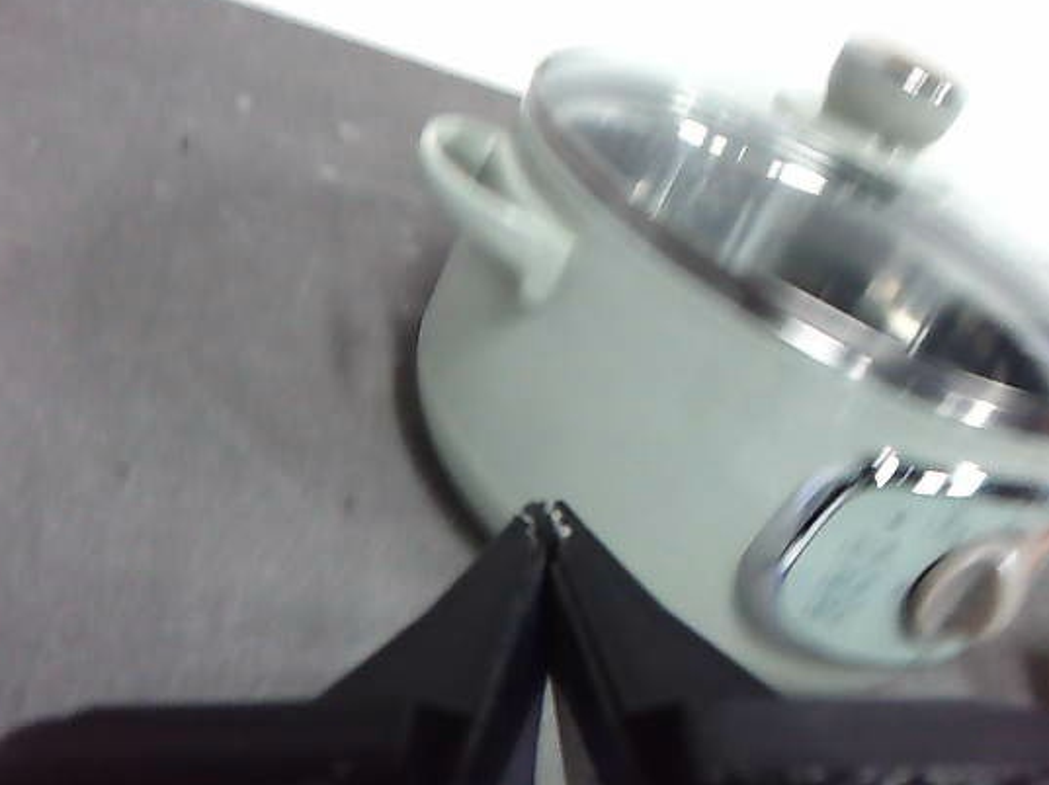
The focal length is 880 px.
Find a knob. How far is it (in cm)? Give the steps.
Location: (897, 98)
Edge pixels: (832, 68), (948, 124)
Apparent size = √((948 − 832)² + (124 − 68)²) = 129 px
Actual size ≈ 4.3 cm
Depth = focal length × actual size / apparent size = 880 × 4.3 / 129 = 29.3 cm
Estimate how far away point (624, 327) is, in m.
0.25
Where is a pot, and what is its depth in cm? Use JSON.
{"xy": [719, 327], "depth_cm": 23.8}
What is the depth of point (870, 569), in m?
0.26
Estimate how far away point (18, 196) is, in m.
0.39
